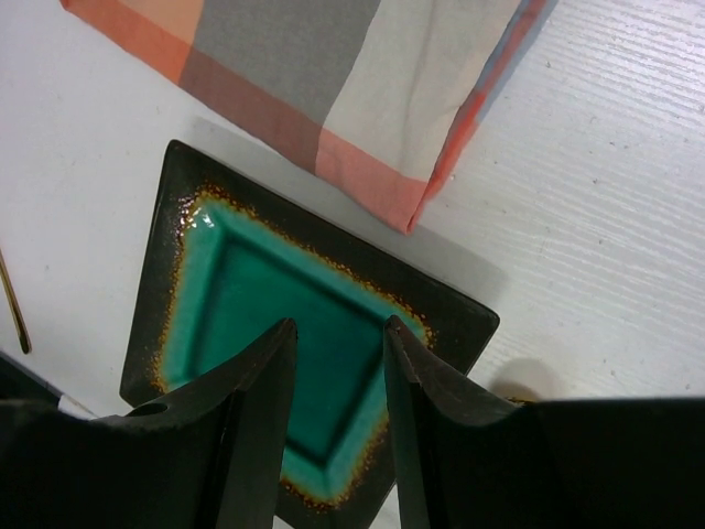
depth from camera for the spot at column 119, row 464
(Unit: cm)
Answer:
4.4 centimetres.
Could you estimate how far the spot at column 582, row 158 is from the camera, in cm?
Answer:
19.0 centimetres.
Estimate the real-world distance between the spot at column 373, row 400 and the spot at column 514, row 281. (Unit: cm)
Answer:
10.7 centimetres.
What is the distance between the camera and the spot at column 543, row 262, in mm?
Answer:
207 millimetres.
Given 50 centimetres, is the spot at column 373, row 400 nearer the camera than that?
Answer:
Yes.
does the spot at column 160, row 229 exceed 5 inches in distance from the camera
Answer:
Yes.
